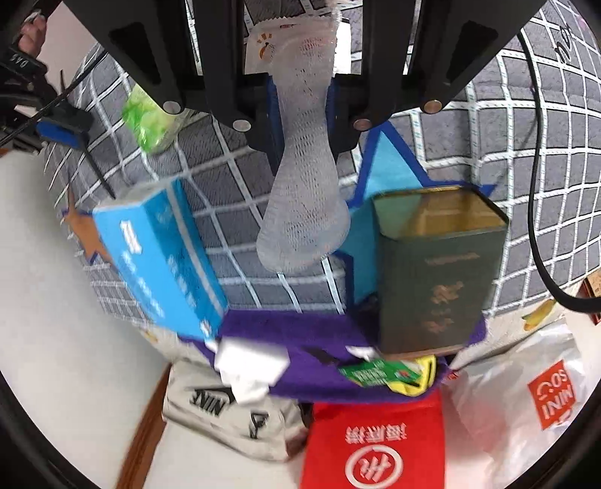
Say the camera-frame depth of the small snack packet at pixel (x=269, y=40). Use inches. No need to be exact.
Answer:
4 in
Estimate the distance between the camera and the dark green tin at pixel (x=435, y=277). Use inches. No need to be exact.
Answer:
4 in
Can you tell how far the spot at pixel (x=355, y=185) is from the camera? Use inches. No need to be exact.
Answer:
6 in
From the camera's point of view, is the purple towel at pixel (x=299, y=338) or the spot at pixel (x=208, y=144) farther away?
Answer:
the purple towel at pixel (x=299, y=338)
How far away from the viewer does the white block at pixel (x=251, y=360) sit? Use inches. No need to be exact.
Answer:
9 in
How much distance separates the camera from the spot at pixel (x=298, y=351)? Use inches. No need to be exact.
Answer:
10 in
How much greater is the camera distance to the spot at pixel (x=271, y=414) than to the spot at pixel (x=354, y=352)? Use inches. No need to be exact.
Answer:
4 in
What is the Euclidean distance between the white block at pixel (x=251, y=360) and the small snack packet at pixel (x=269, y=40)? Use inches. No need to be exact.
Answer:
12 in
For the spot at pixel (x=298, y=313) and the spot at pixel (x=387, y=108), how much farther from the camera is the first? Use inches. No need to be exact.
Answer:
6 in
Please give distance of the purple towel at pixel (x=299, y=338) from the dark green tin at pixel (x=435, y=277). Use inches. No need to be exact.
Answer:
6 in
